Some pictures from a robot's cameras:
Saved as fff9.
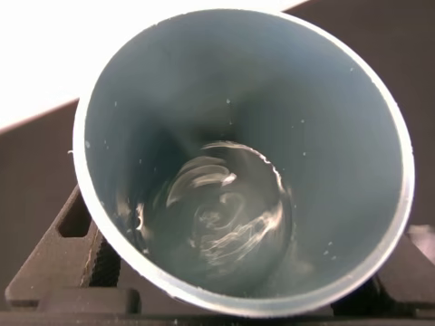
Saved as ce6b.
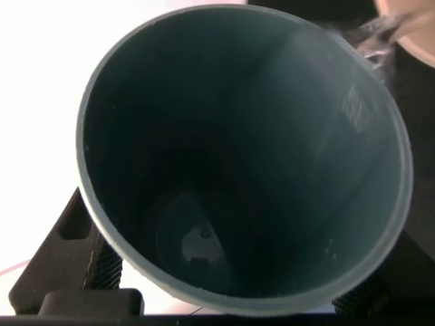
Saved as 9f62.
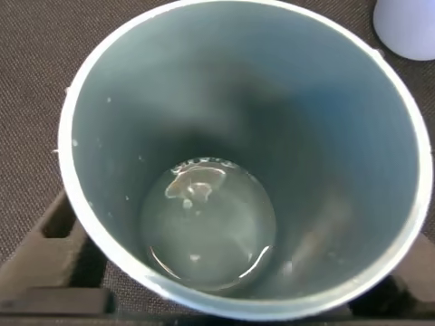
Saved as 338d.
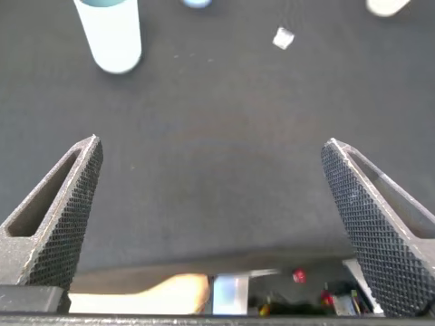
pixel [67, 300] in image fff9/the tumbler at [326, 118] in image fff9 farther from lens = tumbler at [326, 118] in image fff9
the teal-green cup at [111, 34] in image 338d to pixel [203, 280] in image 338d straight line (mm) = 286
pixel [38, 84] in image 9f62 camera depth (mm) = 162
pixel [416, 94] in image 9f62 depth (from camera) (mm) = 187
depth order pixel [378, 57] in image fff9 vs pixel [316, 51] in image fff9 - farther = pixel [378, 57] in image fff9
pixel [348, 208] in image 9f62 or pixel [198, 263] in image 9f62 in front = pixel [348, 208] in image 9f62
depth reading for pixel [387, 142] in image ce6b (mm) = 72
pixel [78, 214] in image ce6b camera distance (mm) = 83
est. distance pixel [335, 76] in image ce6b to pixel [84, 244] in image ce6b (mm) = 81
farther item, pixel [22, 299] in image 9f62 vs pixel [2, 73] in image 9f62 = pixel [2, 73] in image 9f62
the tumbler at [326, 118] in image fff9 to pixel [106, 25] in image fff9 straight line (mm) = 273
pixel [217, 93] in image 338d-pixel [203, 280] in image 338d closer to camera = pixel [203, 280] in image 338d
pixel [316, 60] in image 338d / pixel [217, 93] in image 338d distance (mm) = 162
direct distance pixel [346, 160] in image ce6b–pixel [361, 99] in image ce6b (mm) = 18
